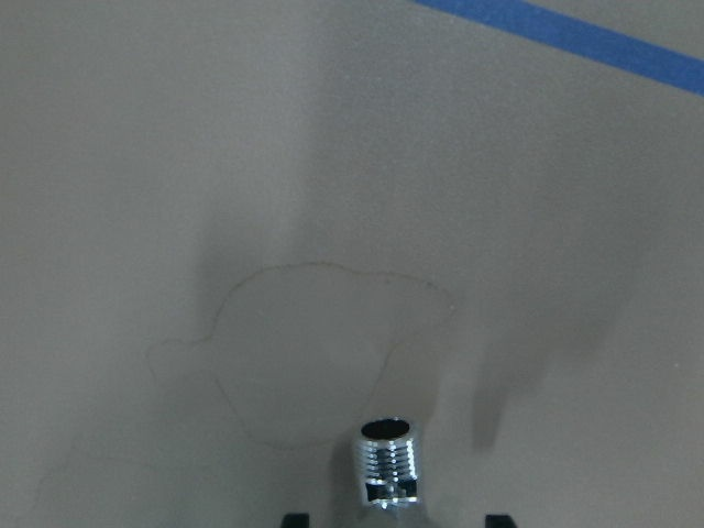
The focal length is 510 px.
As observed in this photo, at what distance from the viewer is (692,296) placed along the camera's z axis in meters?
0.172

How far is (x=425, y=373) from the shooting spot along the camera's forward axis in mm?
178

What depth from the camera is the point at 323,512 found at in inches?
7.33

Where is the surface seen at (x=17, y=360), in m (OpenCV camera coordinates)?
(-0.119, 0.035, 0.180)

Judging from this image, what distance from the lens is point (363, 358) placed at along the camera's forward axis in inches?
6.98

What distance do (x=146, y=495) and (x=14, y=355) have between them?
0.227 ft

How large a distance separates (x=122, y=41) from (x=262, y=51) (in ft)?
0.149

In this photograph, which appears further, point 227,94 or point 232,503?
point 232,503

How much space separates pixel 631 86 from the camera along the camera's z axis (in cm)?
16.2

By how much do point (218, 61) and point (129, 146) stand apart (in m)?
0.041

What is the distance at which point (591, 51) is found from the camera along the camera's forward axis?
0.527ft

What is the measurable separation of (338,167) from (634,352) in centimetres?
12.0

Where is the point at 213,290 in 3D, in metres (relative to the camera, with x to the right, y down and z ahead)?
(-0.048, 0.010, 0.175)

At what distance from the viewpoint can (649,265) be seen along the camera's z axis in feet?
0.559

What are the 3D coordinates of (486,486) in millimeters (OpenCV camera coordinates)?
(49, 81, 183)

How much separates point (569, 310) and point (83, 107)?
0.176 m

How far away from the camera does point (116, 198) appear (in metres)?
0.171

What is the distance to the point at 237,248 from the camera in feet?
0.566

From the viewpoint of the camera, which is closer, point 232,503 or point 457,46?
point 457,46

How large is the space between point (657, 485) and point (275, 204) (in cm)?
16.9
